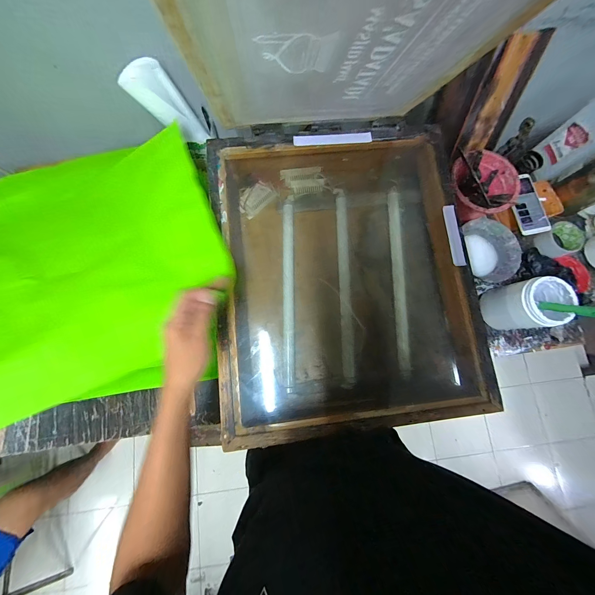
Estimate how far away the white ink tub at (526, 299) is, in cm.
55.1
